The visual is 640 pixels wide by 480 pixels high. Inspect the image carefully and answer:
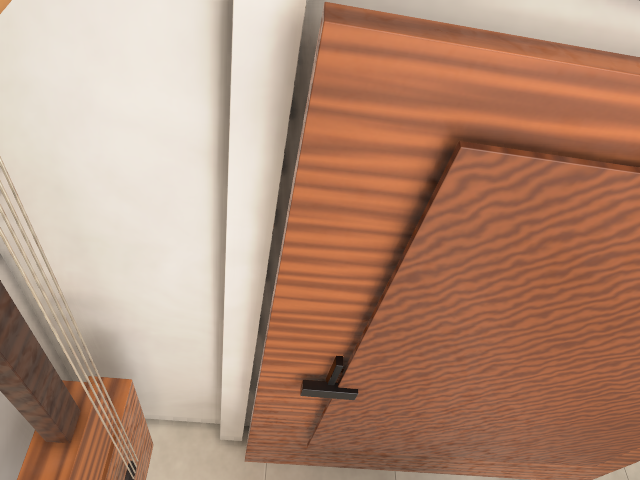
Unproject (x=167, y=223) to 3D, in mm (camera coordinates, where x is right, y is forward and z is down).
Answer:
(-359, 1164, -39)

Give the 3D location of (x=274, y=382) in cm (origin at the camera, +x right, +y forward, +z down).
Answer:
(-13.5, 146.8, 42.3)

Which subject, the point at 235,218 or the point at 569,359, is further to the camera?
the point at 569,359

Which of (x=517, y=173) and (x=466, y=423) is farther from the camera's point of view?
(x=466, y=423)

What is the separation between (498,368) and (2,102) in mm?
1253

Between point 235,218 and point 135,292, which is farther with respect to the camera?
point 135,292

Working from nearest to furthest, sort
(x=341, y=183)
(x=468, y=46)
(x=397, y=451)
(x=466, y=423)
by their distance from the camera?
1. (x=468, y=46)
2. (x=341, y=183)
3. (x=466, y=423)
4. (x=397, y=451)

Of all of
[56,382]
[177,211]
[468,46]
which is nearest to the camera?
[468,46]

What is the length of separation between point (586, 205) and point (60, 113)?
3.069 ft

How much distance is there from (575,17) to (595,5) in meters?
0.029

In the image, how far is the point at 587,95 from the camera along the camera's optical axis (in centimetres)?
67.1

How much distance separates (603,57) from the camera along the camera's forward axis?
659 millimetres

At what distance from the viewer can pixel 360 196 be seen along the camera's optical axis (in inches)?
32.84

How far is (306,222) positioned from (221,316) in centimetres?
72.6

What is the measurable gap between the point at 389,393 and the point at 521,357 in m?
0.391

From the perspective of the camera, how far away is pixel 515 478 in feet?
7.602

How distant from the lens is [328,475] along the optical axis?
7.346 ft

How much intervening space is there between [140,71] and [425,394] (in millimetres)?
1120

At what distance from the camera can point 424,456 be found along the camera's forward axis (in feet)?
6.742

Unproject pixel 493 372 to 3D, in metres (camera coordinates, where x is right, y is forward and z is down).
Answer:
(0.457, 1.300, 0.349)

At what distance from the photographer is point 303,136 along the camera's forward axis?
0.735m

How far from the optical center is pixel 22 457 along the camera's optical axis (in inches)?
60.98

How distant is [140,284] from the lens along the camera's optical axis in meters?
1.373
